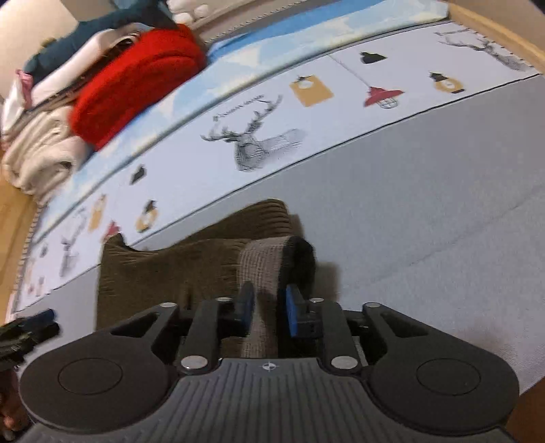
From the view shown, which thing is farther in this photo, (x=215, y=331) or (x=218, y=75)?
(x=218, y=75)

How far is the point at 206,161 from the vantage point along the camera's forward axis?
1.488 feet

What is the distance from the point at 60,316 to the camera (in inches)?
17.51

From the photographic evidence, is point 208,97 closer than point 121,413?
No

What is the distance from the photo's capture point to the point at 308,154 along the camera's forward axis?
0.354 metres

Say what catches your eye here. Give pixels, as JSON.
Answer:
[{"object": "pants", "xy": [164, 269]}]

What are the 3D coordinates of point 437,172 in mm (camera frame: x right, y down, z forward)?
(202, -67, 256)

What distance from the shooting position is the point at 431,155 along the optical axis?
27.0cm

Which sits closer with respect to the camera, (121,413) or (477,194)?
(121,413)

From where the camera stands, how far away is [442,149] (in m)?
0.266

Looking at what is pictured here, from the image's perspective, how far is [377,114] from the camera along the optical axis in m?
0.340

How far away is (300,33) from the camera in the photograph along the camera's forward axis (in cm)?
62.0

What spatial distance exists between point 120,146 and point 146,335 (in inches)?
34.31

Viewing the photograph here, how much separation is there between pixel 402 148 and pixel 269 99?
30.0cm

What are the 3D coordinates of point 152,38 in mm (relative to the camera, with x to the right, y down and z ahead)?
(-427, -690, 661)

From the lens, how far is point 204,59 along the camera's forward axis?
2.439 feet

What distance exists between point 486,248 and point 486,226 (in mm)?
26

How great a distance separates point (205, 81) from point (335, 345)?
0.803m
